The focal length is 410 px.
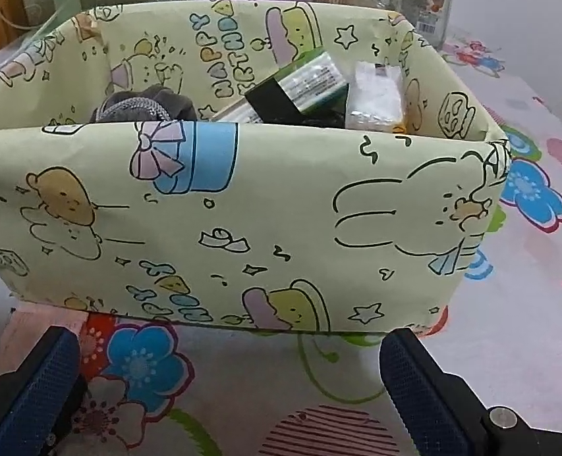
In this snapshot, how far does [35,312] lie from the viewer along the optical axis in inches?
6.49

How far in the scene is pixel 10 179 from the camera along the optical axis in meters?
0.102

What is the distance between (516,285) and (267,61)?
192 millimetres

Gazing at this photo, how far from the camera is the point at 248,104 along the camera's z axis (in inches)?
7.72

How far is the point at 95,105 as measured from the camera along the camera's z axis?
8.69 inches

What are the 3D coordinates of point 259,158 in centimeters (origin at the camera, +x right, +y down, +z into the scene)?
(-0.5, -1.8, 10.1)

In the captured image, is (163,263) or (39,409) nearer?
(39,409)

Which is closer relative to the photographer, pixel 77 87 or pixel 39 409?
pixel 39 409

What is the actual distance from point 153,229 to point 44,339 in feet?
0.153

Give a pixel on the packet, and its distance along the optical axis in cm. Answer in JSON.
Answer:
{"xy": [28, 330], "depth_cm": 15.6}

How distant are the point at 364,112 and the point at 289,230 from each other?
6.3 cm

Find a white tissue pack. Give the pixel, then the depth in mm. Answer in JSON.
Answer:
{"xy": [377, 97], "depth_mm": 157}

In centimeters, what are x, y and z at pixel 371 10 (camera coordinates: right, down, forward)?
(5.6, -12.6, 21.0)

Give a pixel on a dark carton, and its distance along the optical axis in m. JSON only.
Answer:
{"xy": [292, 93], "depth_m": 0.189}

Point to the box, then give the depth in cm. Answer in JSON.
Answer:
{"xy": [219, 218], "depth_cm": 11.6}

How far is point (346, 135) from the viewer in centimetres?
10.1

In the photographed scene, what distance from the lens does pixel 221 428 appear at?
0.140 m

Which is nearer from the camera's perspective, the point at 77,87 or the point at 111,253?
the point at 111,253

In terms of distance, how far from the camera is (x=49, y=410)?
0.279ft

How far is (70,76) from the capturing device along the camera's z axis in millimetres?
191

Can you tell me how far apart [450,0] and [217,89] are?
0.351 metres
